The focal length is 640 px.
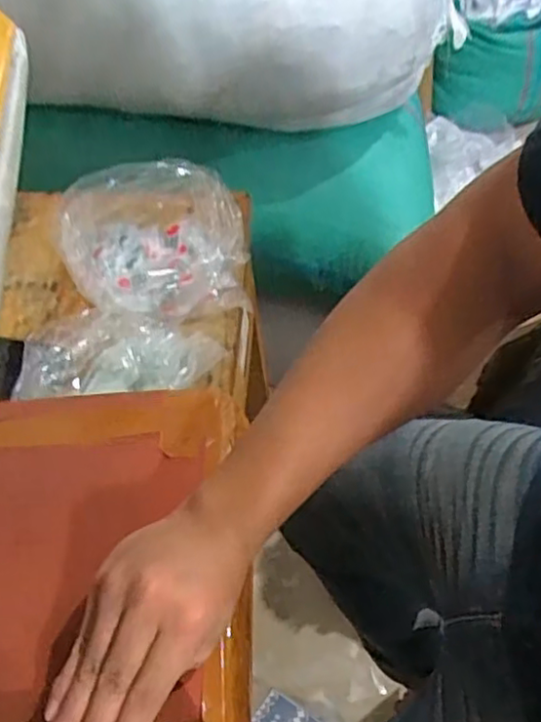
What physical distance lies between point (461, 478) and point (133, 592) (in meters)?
0.344

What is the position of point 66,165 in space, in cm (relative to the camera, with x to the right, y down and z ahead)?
(-32.7, -28.7, 119.6)

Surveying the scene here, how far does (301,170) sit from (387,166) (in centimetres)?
17.4

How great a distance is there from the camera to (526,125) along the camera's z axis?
2.171 meters

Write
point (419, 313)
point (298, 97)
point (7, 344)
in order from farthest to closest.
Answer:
point (298, 97)
point (7, 344)
point (419, 313)

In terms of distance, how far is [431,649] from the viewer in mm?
790

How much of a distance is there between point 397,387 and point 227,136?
877 millimetres

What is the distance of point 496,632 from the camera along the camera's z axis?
1.475 feet

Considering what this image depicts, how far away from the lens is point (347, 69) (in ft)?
3.458

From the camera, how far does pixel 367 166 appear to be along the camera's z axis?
123.4 centimetres

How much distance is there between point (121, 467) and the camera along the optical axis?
1.620ft

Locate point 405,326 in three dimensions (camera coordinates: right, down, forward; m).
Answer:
(0.084, -0.015, 0.409)

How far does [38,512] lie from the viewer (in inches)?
18.73

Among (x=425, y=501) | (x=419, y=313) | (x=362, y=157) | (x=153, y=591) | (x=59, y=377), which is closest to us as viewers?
(x=153, y=591)

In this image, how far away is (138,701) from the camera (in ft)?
1.061

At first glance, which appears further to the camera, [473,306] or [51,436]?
[51,436]

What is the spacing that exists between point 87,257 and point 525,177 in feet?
1.769

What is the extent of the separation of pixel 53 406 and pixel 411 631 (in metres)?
0.545

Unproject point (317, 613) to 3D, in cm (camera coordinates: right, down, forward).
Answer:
(9.6, 52.2, 123.5)

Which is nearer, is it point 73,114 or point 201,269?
point 201,269

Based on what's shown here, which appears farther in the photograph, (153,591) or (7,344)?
(7,344)

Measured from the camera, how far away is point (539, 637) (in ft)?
1.389

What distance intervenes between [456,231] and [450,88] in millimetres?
1646
